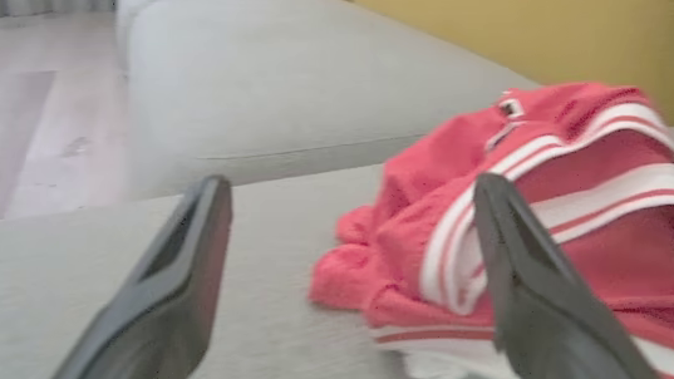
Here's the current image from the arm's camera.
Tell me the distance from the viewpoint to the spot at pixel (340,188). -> 46.1cm.
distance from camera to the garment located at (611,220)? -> 24.0cm.
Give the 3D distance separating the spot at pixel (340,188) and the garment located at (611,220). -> 24.5cm.
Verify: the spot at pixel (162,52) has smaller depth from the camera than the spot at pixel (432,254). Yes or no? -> No.
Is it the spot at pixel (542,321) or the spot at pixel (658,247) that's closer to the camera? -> The spot at pixel (542,321).
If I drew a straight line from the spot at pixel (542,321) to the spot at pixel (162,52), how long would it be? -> 101.3cm.
